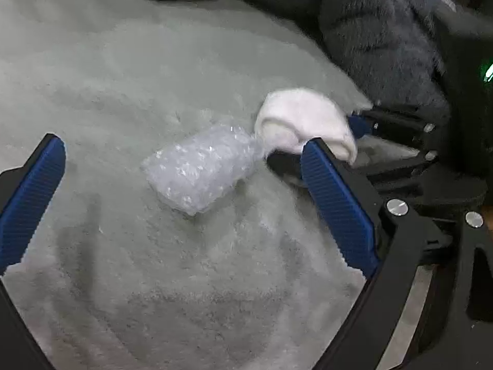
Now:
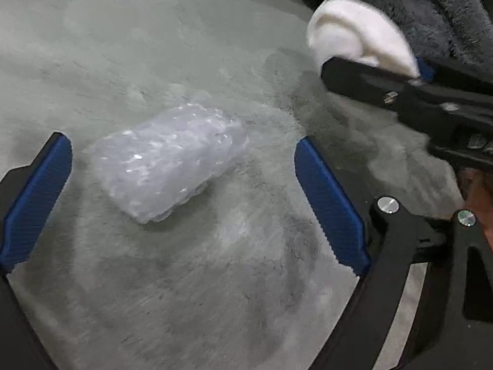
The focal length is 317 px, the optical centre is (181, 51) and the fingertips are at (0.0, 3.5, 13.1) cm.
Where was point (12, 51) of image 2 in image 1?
[65, 87]
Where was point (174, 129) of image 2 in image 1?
[211, 143]
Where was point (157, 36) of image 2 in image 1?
[182, 71]
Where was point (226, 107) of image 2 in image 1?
[246, 126]
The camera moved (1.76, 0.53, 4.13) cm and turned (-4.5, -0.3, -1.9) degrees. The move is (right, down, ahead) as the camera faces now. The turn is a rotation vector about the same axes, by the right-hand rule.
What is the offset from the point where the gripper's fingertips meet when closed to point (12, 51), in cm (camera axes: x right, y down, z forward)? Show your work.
Match in image 1: (65, 87)
Lens distortion: too large to triangulate
Depth ≈ 15.2 cm
Right of the camera ≈ -9.0 cm
Down from the camera ≈ 0.0 cm
Offset = (right, down, depth) - fingertips = (-9.0, 0.0, 15.2) - (0.0, 3.5, 13.1) = (-9.0, -3.5, 2.1) cm
Would closing now pinch that exact spot? no
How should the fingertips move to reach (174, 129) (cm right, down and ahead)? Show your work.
Match in image 1: (211, 143)
Lens distortion: too large to triangulate
Depth ≈ 12.1 cm
Right of the camera = (x - centre x) · depth / focal length = (174 - 181) · 12.1 / 317 = -0.3 cm
Down from the camera = (y - centre y) · depth / focal length = (129 - 51) · 12.1 / 317 = 3.0 cm
Offset = (right, down, depth) - fingertips = (-0.3, 3.0, 12.1) - (0.0, 3.5, 13.1) = (-0.3, -0.5, -1.0) cm
Would closing now pinch that exact spot? yes
